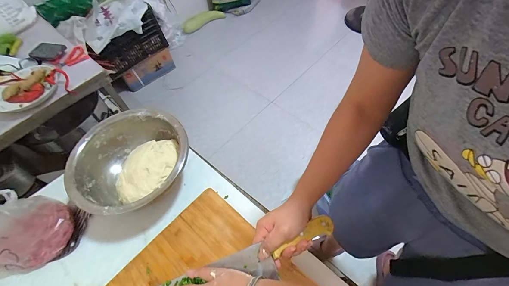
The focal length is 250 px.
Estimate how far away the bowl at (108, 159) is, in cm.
61.6
